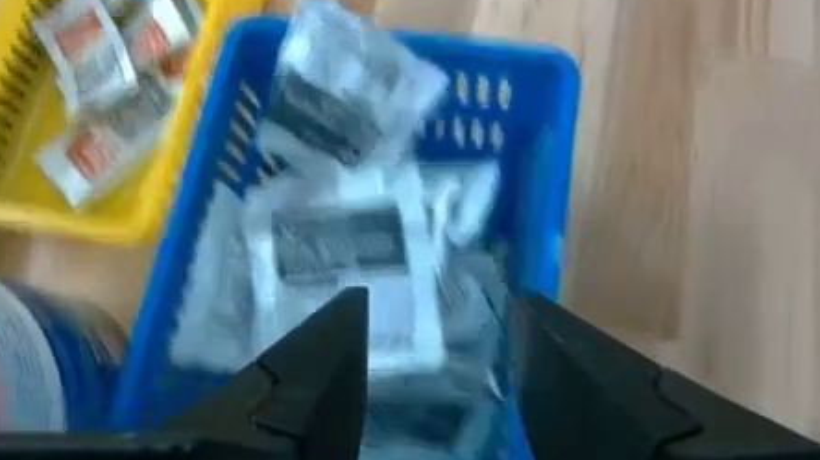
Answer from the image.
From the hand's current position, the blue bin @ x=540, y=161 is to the right.
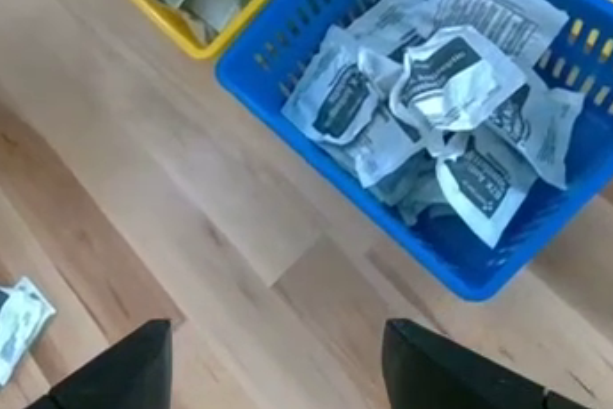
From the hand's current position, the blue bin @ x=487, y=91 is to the right.
